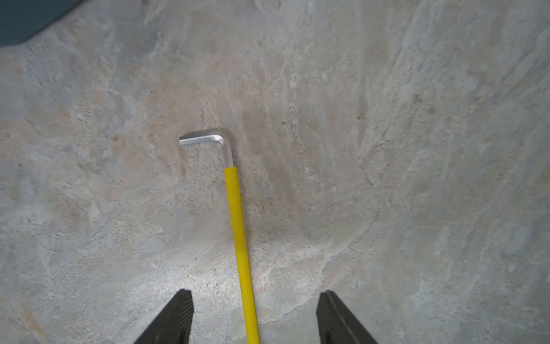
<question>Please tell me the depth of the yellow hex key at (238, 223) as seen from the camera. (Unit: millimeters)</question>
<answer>153</answer>
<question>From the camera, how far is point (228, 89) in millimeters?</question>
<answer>156</answer>
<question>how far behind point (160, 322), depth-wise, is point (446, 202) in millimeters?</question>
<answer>105</answer>
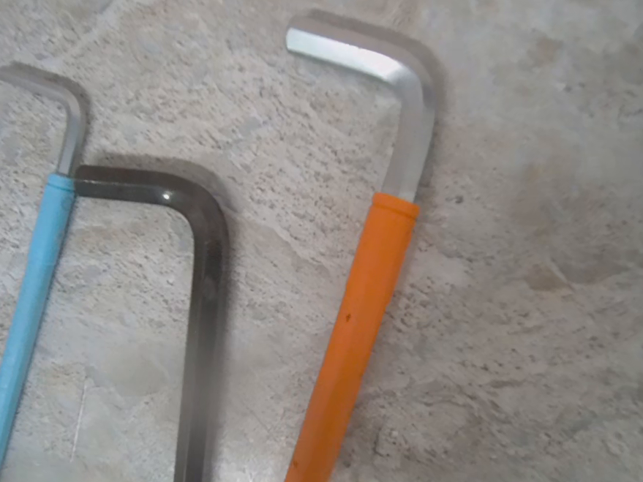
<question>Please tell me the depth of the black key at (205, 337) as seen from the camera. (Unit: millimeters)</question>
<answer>133</answer>
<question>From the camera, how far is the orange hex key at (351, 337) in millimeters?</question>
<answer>120</answer>
